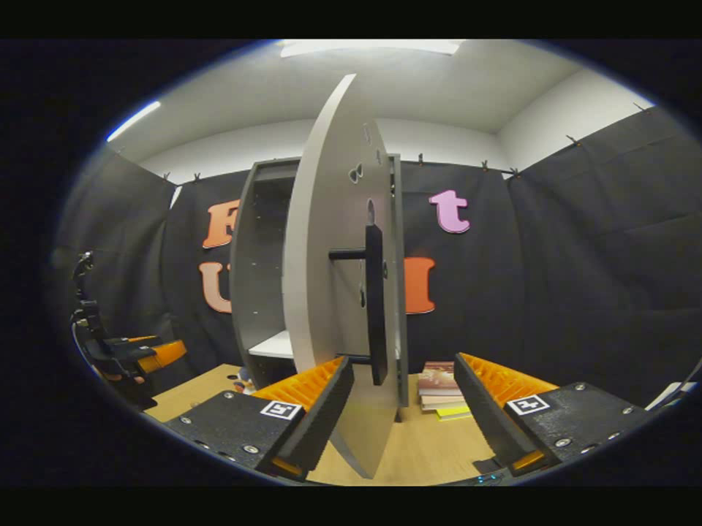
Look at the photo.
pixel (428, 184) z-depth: 1.085 metres
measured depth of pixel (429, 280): 0.974 metres
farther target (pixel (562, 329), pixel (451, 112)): pixel (451, 112)
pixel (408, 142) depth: 2.135 metres
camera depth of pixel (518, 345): 0.830 metres
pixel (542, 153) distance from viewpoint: 1.402 metres
